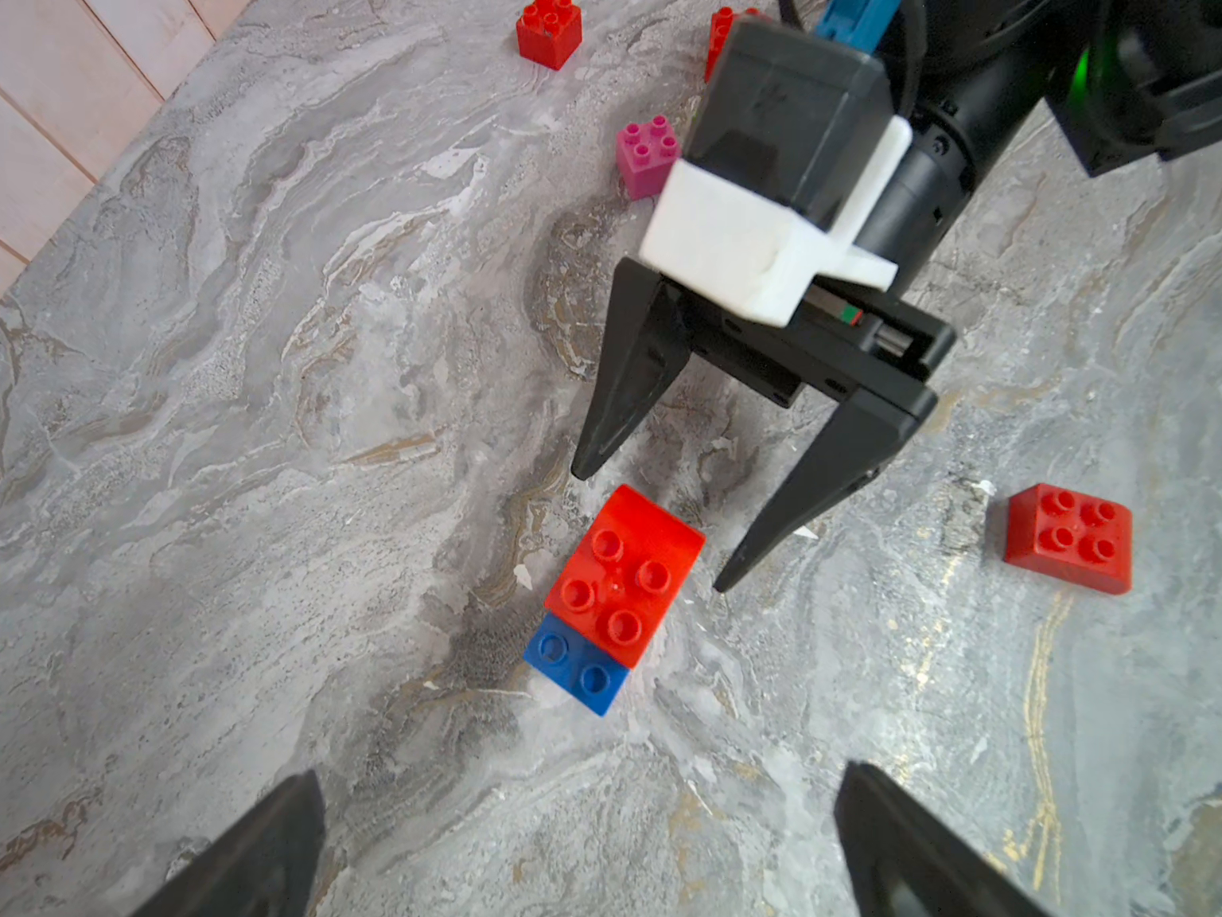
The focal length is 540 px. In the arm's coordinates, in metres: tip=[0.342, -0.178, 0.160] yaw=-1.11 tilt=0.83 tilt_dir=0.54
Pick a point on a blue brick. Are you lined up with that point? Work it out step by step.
Blue brick: pixel (581, 668)
Where the gripper would land if lowered straight down: (611, 738)
Gap right in the picture ≈ -0.005 m
Gap up in the picture ≈ 0.023 m
Picture right, in the arm's axes = (cos(yaw), sin(yaw)) = (cos(-1.11), sin(-1.11)) = (0.445, -0.896)
Picture up, in the arm's axes = (-sin(yaw), cos(yaw)) = (0.896, 0.445)
Move = gap right × picture right + gap up × picture up = -0.005 × (0.445, -0.896) + 0.023 × (0.896, 0.445) = (0.018, 0.015) m
Goal = tip + move = (0.342, -0.178) + (0.018, 0.015) = (0.360, -0.163) m
Length of the move = √(0.018² + 0.015²) = 0.023 m
Lined up (within 0.02 m)? 0.023 ≥ 0.02, so no
